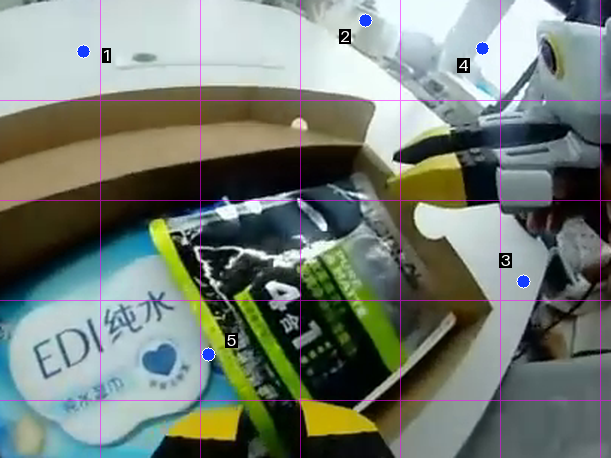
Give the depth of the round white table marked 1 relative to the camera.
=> 0.338m
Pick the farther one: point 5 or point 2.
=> point 2
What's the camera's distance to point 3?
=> 0.433m
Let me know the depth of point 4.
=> 3.543m
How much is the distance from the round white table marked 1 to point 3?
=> 0.791m
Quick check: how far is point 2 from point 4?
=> 1.767m
